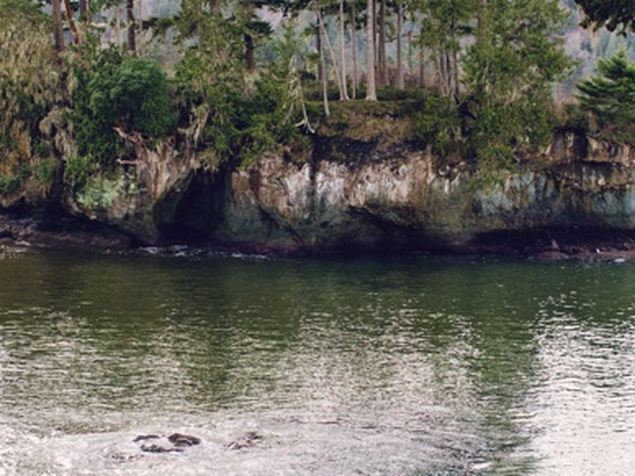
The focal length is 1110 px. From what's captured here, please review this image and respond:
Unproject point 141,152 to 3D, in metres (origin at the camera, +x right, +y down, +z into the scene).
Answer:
(-8.50, -4.11, 54.10)

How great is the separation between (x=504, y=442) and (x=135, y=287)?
23068 mm

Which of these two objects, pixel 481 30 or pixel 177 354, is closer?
pixel 177 354

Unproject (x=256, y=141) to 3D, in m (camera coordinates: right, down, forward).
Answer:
(-2.91, -4.57, 53.03)

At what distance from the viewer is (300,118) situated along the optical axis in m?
53.6

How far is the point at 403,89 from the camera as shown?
58.8 metres

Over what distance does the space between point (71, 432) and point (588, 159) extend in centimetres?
3540

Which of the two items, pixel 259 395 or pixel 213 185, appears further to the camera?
pixel 213 185

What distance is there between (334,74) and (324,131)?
8.49 metres

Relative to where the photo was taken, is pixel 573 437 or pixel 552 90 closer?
pixel 573 437

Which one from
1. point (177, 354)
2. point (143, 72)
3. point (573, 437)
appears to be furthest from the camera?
point (143, 72)

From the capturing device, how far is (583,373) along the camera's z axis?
3294 cm

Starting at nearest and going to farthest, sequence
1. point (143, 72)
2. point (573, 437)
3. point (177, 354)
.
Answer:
point (573, 437)
point (177, 354)
point (143, 72)

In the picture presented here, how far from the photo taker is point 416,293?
44.7 metres

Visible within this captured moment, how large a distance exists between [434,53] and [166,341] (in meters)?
27.2

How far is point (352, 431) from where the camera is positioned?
88.2ft

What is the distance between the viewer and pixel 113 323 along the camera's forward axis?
38.9 m

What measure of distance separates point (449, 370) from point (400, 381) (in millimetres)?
2083

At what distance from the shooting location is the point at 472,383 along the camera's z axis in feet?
104

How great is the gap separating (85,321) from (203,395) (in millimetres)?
10510

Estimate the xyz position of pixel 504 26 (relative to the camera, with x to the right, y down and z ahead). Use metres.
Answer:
(9.03, -10.15, 53.75)

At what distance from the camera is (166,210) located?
55273 millimetres

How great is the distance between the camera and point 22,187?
5860 centimetres
